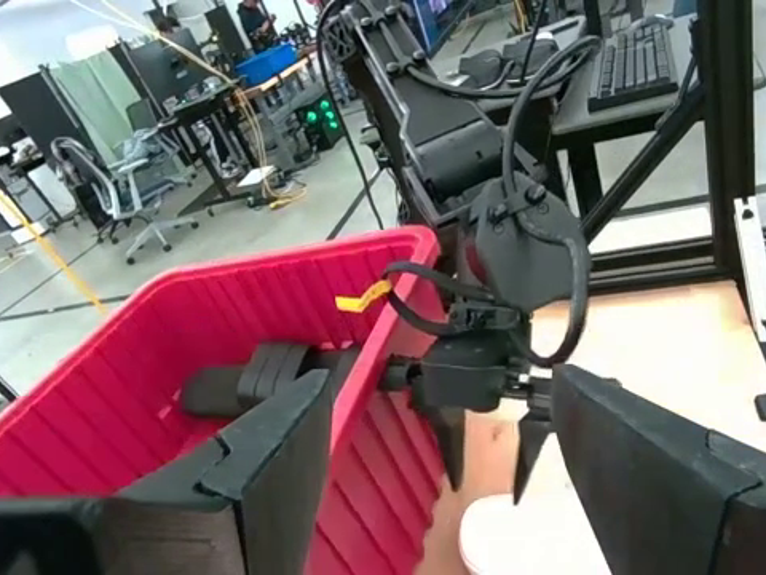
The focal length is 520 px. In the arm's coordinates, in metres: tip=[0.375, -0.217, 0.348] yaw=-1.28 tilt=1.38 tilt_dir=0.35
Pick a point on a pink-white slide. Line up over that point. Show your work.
Pink-white slide: at (498, 535)
Going straight down, the gripper lands: below the picture
Error right in the picture ~ -0.017 m
Error up in the picture ~ 0.174 m
Picture right, in the arm's axes = (cos(yaw), sin(yaw)) = (cos(-1.28), sin(-1.28)) = (0.287, -0.958)
Picture up, in the arm's axes = (-sin(yaw), cos(yaw)) = (0.958, 0.287)
Move = error right * picture right + error up * picture up = -0.017 * (0.287, -0.958) + 0.174 * (0.958, 0.287) = (0.162, 0.066) m
Target = tip + move = (0.375, -0.217) + (0.162, 0.066) = (0.537, -0.151) m
Distance to move = sqrt(0.162**2 + 0.066**2) = 0.175 m
Lined up already (within 0.02 m)? 0.175 >= 0.02, so no
